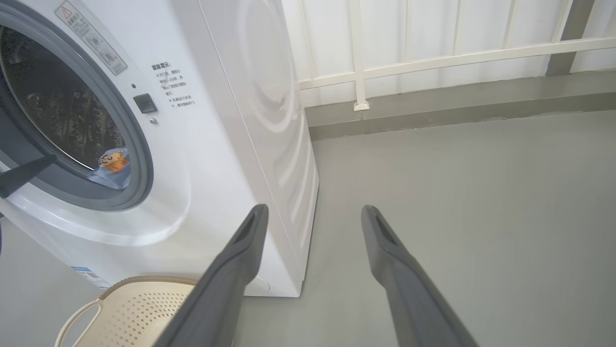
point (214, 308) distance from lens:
2.4 in
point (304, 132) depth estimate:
27.2 in
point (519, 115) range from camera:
37.3 in
